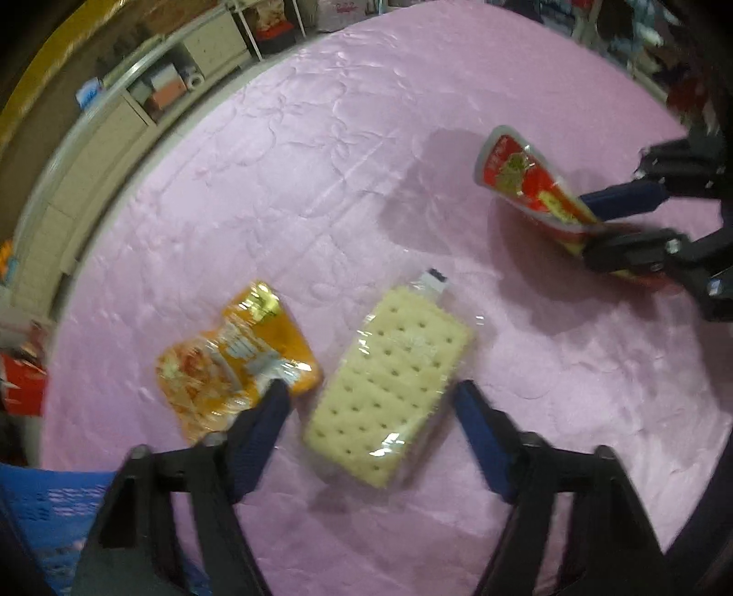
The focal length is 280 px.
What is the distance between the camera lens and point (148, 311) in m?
0.140

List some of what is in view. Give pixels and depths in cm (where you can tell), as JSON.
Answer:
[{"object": "pink quilt", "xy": [367, 161], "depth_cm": 14.5}, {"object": "clear-wrapped cracker pack", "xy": [390, 390]}, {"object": "orange snack packet", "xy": [234, 362], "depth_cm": 11.8}]

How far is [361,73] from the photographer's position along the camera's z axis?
16.9 cm

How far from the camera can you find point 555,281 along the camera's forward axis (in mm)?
118

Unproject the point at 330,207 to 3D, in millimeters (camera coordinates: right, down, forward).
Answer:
(-21, -52, 140)

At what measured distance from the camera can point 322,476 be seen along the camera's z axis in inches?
4.32

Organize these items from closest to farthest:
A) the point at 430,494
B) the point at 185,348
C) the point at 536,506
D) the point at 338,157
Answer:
the point at 536,506, the point at 430,494, the point at 185,348, the point at 338,157

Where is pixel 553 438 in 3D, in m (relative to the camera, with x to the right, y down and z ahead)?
(0.086, 0.062, 0.101)

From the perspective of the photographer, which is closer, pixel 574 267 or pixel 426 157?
pixel 574 267

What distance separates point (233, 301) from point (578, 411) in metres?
0.182

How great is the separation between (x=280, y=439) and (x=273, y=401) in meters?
0.039

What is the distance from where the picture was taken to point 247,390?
0.384ft

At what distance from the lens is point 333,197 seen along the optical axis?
0.141 meters

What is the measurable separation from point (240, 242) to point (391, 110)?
5.08 inches

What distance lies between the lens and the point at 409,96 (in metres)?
0.156

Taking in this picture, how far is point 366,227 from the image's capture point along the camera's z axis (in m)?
0.135

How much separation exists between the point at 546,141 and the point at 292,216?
17.3 cm

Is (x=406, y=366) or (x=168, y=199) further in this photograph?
(x=168, y=199)
